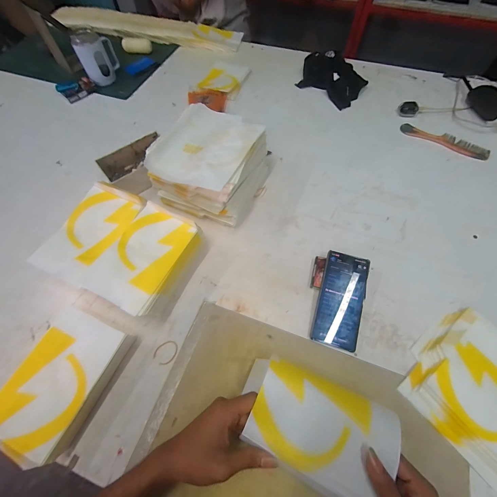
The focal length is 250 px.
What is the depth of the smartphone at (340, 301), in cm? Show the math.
Opposite edges: (351, 255), (332, 346)
Actual span parallel to the image plane ~ 16.3 cm
Apparent span = sqrt((351 - 332)**2 + (346 - 255)**2) = 93 px
Depth = focal length * actual span / apparent span = 250 * 16.3 / 93 = 43.8 cm
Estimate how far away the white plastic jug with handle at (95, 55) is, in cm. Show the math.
Opposite edges: (81, 30), (109, 85)
Actual span parallel to the image plane ~ 18.7 cm
Apparent span = sqrt((109 - 81)**2 + (85 - 30)**2) = 62 px
Depth = focal length * actual span / apparent span = 250 * 18.7 / 62 = 75.4 cm
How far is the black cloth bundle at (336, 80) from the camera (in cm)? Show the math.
Opposite edges: (304, 59), (361, 90)
Actual span parallel to the image plane ~ 19.6 cm
Apparent span = sqrt((361 - 304)**2 + (90 - 59)**2) = 65 px
Depth = focal length * actual span / apparent span = 250 * 19.6 / 65 = 75.4 cm
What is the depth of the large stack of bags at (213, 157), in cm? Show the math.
Opposite edges: (150, 146), (262, 183)
Actual span parallel to the image plane ~ 25.9 cm
Apparent span = sqrt((262 - 150)**2 + (183 - 146)**2) = 118 px
Depth = focal length * actual span / apparent span = 250 * 25.9 / 118 = 54.9 cm
